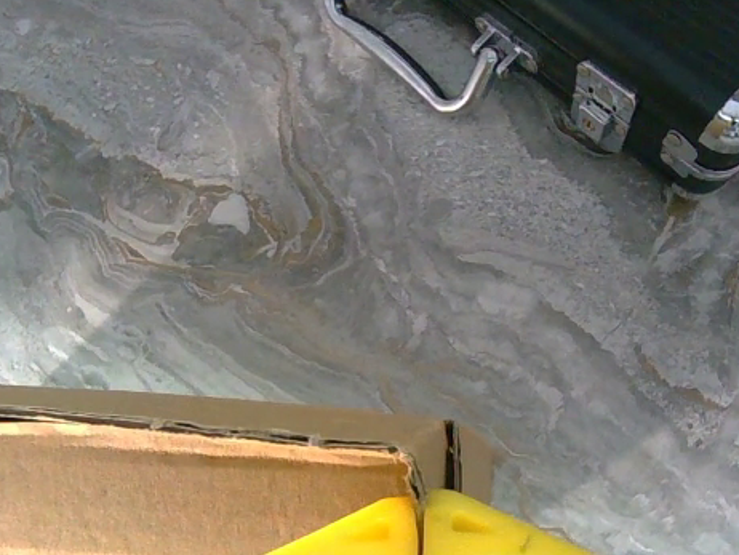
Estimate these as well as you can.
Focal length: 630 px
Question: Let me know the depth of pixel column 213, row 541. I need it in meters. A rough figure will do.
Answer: 0.11 meters.

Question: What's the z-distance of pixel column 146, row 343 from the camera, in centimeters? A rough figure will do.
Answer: 29 centimeters.

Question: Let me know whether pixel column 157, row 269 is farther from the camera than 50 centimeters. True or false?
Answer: False.

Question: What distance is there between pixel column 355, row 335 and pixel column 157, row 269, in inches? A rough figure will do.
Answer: 4 inches.

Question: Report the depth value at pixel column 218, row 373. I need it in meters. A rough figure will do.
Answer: 0.28 meters.

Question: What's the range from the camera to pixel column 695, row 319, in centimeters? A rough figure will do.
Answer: 24 centimeters.

